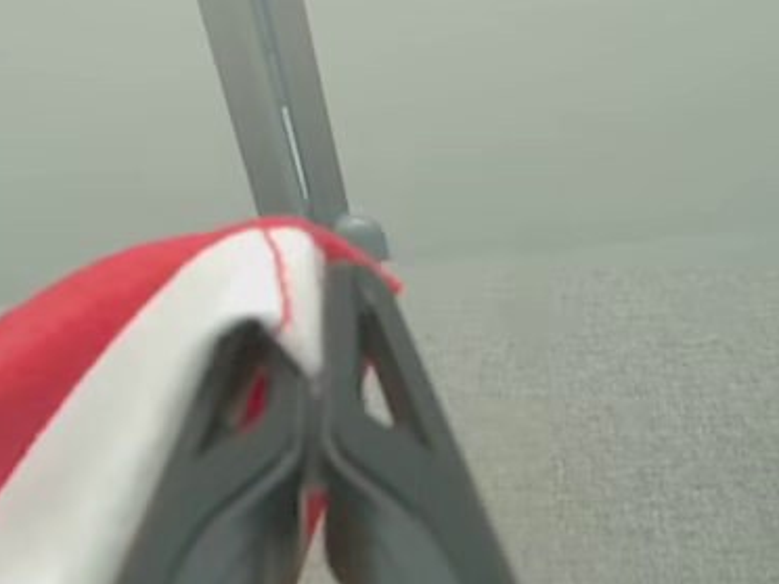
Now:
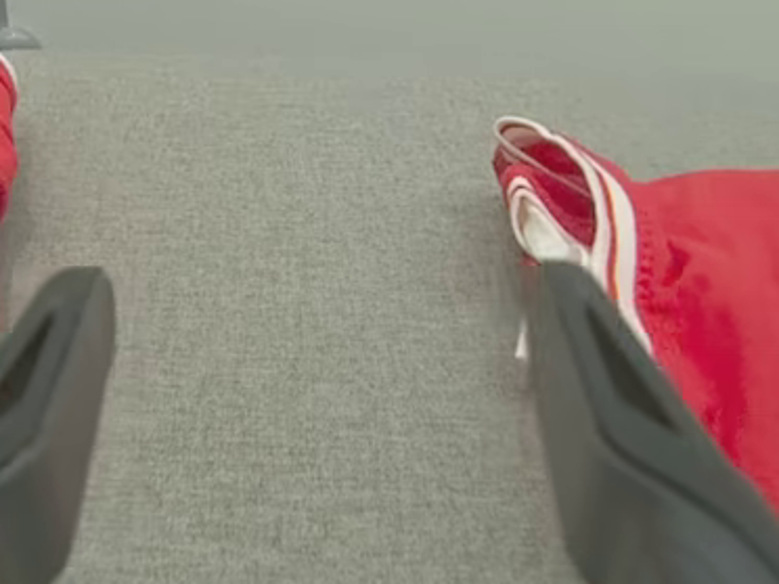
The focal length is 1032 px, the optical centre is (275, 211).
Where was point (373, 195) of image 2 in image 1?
[744, 425]
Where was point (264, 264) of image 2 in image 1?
[636, 520]
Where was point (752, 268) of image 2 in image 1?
out of view
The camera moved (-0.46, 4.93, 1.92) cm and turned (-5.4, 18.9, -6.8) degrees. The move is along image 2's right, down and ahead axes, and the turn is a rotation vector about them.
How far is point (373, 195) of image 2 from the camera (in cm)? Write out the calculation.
Same point in image 1: (744, 425)
Lens distortion: small
With the camera's turn undone = (744, 425) rotated by (5.4, -18.9, 6.8) degrees = (352, 341)
Parallax in y = 341 - 195 = 146 px
Pixels from centre = 341 - 211 = 130 px
Depth = (focal length * move down - pixels from centre * move ahead) / parallax = (1032 * 4.93 - 130 * 1.92) / 146 = (5087.76 - 249.6) / 146 = 4838.16 / 146 = 33.1 cm
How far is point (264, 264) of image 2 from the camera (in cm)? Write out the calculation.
Same point in image 1: (636, 520)
Lens distortion: small
With the camera's turn undone = (636, 520) rotated by (5.4, -18.9, 6.8) degrees = (248, 421)
Parallax in y = 421 - 264 = 157 px
Pixels from centre = 421 - 211 = 210 px
Depth = (focal length * move down - pixels from centre * move ahead) / parallax = (1032 * 4.93 - 210 * 1.92) / 157 = (5087.76 - 403.2) / 157 = 4684.56 / 157 = 29.8 cm
